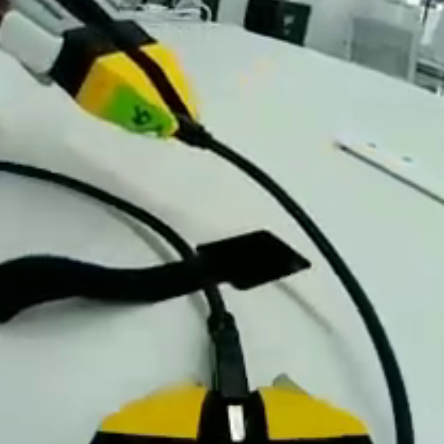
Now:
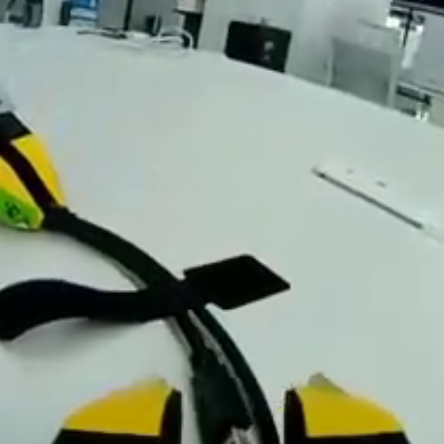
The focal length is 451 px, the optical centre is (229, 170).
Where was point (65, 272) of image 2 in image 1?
[73, 245]
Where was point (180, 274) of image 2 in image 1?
[195, 249]
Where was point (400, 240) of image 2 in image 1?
[427, 217]
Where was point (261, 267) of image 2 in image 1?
[279, 244]
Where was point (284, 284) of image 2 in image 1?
[305, 263]
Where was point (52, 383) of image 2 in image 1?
[54, 367]
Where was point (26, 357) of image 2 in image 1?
[28, 339]
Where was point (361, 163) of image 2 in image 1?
[385, 137]
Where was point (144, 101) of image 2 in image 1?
hidden
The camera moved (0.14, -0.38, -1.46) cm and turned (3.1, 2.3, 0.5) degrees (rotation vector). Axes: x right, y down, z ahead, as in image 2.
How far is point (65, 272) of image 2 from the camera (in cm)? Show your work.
In image 1: (73, 245)
Lens distortion: too large to triangulate
Depth by eye ≈ 19.2 cm
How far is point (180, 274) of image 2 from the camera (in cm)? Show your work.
In image 1: (195, 249)
Lens distortion: small
With the camera's turn undone = (195, 249) rotated by (-3.1, -2.3, -0.5) degrees = (177, 275)
Disparity in x = 177 - 180 = -3 px, too small to triangulate
Depth by eye ≈ 21.1 cm
